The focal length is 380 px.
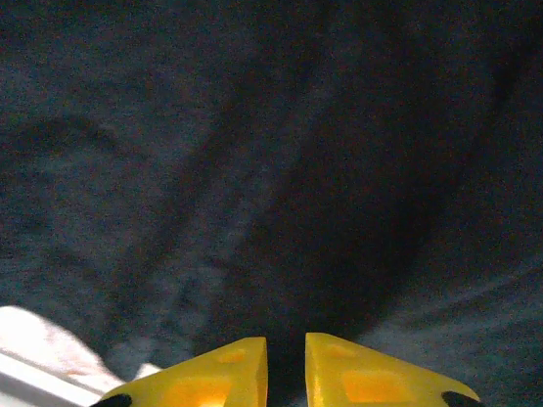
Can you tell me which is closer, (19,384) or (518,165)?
(518,165)

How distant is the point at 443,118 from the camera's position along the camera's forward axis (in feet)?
0.296

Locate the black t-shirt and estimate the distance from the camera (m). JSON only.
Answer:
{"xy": [292, 169], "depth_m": 0.099}

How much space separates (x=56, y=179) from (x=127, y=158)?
24 millimetres

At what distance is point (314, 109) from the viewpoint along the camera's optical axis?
3.65 inches

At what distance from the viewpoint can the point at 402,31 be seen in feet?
0.272

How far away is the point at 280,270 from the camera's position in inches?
4.46

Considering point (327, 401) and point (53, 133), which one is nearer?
point (327, 401)

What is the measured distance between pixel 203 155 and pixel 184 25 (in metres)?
0.032

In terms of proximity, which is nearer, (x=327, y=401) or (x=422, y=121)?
(x=327, y=401)

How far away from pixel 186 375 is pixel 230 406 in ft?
0.047

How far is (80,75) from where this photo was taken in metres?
0.101

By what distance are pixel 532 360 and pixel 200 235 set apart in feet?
0.367

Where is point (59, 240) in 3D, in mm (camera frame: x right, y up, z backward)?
(-66, -11, -120)

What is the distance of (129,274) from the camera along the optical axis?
0.123m

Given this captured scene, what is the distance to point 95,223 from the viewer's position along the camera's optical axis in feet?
0.380

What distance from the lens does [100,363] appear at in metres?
0.141

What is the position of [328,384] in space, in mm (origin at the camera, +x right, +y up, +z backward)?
(10, -32, -66)

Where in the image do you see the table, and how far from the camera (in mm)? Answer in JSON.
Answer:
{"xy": [18, 336], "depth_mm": 140}
